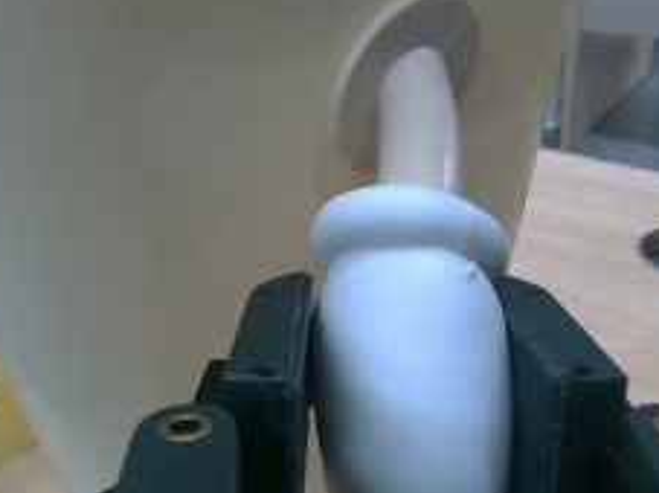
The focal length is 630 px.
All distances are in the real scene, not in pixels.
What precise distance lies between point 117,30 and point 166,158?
27mm

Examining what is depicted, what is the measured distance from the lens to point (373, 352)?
85 millimetres

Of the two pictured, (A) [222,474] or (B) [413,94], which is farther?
(B) [413,94]

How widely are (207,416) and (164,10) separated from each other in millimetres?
61

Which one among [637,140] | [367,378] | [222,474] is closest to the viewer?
[222,474]

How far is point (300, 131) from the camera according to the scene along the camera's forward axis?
0.135 meters

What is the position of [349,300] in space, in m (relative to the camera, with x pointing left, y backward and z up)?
(-0.003, -0.091, -0.008)

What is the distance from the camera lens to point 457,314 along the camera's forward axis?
0.087m

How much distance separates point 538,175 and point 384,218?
0.415 metres

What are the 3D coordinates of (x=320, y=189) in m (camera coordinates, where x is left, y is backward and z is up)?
(0.002, -0.153, 0.013)

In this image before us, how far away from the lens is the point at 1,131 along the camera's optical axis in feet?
0.404

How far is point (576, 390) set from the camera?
0.073 metres

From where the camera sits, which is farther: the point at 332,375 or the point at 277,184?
the point at 277,184

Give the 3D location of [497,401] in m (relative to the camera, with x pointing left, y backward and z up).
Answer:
(-0.023, -0.084, -0.021)

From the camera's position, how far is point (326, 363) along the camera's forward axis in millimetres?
89

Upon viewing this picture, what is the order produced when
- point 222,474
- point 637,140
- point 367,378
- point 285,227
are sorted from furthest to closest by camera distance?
point 637,140 > point 285,227 > point 367,378 > point 222,474

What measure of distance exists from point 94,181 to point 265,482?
0.264ft

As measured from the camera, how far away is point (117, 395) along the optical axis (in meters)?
0.153

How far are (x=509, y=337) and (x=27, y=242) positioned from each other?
0.104m

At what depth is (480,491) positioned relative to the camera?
0.261ft

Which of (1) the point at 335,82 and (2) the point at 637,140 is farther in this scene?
(2) the point at 637,140

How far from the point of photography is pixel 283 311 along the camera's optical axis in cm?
9.2
